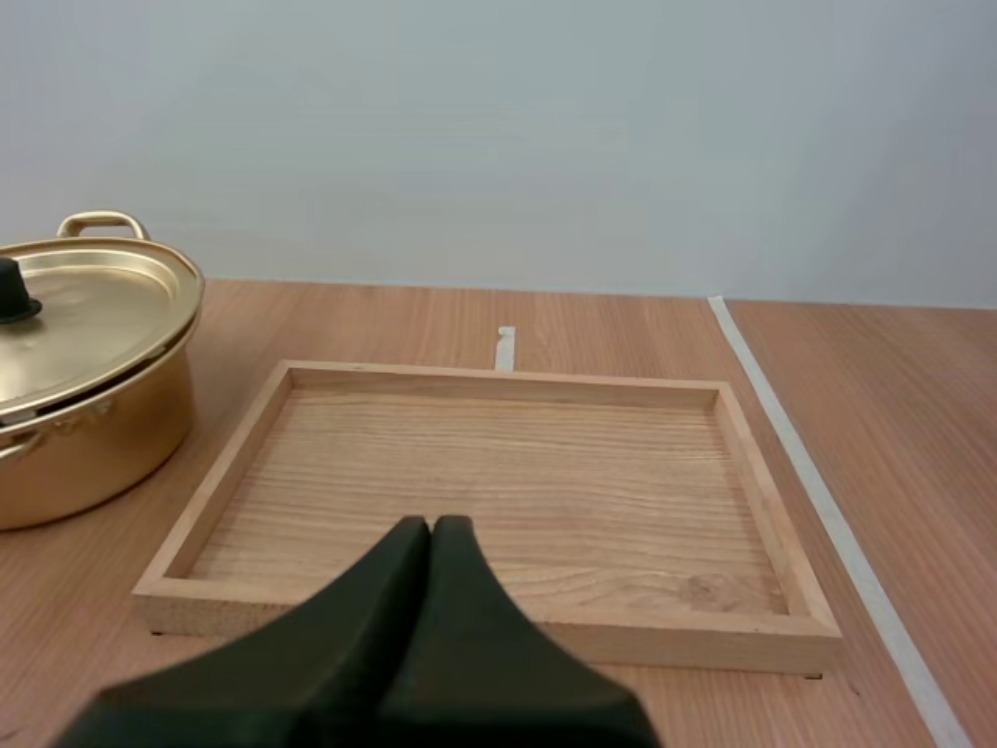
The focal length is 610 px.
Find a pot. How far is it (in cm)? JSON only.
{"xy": [98, 312], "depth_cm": 28.9}
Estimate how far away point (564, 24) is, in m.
0.373
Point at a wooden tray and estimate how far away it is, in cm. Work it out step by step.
Position in the image: (620, 499)
Edges: (194, 496), (793, 529)
Size in pixels = sqrt((793 - 194)**2 + (529 - 496)**2) = 600 px
Physical size ~ 25.8 cm
Depth = focal length * physical size / size in pixels = 610 * 25.8 / 600 = 26.2 cm
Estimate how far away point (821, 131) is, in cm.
40.4
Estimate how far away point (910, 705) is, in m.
0.218
